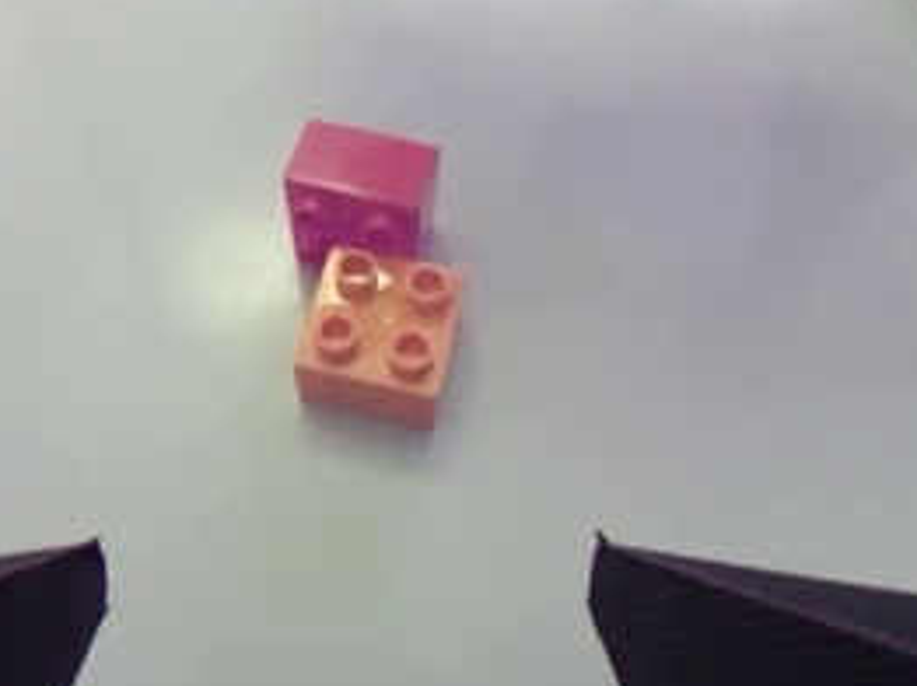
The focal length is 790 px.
Q: How broad is the orange brick at <372, 348>?
A: approx. 3.0 centimeters
Q: Range to the orange brick at <372, 348>?
A: approx. 16.6 centimeters
